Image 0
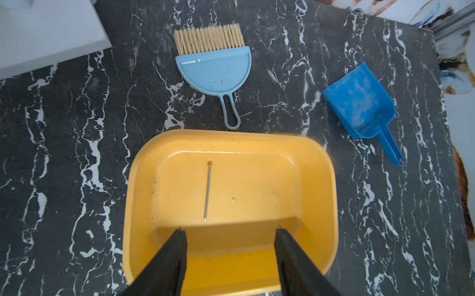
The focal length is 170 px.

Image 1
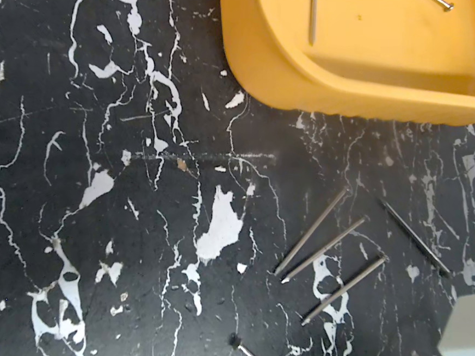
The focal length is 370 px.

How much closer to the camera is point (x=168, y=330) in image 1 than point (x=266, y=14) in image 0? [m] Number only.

0.102

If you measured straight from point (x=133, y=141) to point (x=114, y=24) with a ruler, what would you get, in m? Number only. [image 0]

0.157

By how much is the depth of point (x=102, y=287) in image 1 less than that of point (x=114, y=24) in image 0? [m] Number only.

0.054

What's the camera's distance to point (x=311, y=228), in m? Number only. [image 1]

0.235

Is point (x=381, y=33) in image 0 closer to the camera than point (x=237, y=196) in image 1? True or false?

False

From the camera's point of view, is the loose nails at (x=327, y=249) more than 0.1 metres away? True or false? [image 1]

True

